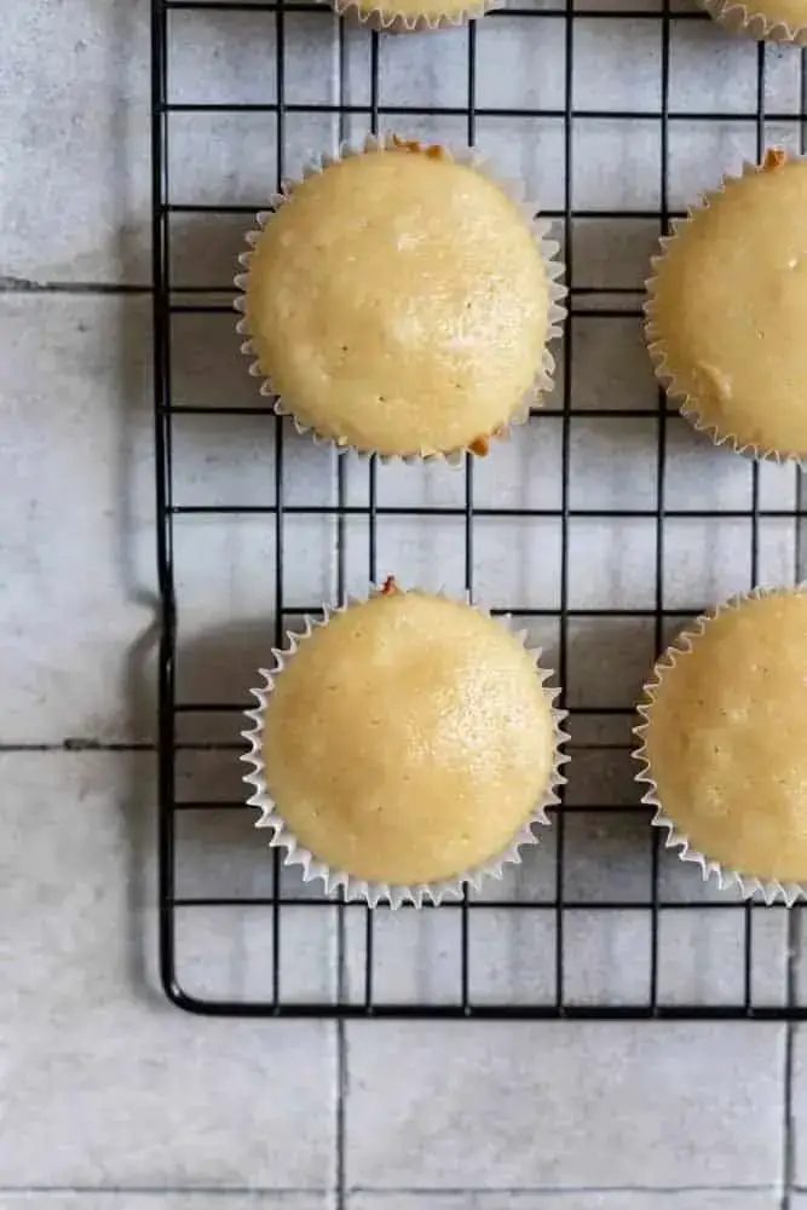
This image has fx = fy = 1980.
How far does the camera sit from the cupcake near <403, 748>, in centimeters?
around 40.3 centimeters
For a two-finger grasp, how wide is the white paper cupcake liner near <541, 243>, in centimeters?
around 7.0 centimeters
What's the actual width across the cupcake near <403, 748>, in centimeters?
around 6.7 centimeters
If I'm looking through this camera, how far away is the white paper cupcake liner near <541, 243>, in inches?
around 16.5 inches
